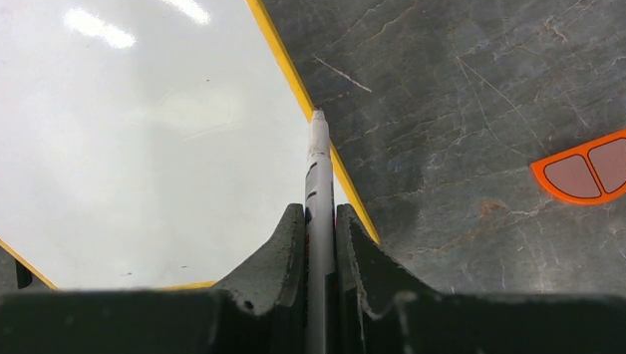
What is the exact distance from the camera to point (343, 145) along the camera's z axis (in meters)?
0.370

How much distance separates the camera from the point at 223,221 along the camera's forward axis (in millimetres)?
329

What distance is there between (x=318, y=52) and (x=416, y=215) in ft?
0.564

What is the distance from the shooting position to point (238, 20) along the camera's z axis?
0.734ft

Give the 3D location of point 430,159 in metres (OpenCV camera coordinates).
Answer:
(0.093, -0.014, 0.338)

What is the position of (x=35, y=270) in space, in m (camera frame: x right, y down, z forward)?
(-0.271, 0.091, 0.431)

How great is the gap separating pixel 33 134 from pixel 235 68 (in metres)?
0.171

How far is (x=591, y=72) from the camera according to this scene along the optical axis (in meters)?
0.295

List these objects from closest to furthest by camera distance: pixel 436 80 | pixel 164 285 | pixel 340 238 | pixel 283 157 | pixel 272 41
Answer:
pixel 340 238 < pixel 272 41 < pixel 283 157 < pixel 436 80 < pixel 164 285

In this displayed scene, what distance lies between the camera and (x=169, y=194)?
1.055 ft

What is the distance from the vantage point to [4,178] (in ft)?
1.146

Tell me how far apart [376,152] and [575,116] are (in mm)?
149

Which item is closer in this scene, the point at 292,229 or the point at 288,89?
the point at 292,229

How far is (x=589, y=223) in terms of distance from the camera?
287mm

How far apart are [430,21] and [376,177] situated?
137mm

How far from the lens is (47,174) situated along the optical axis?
336 mm

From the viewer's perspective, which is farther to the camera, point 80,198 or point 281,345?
point 80,198

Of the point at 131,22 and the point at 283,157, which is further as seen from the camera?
the point at 283,157

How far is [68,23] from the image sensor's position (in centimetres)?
24.5

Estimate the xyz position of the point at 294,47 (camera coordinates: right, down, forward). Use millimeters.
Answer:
(-17, -122, 401)

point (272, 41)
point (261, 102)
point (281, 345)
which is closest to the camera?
point (281, 345)

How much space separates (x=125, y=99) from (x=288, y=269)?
227 millimetres
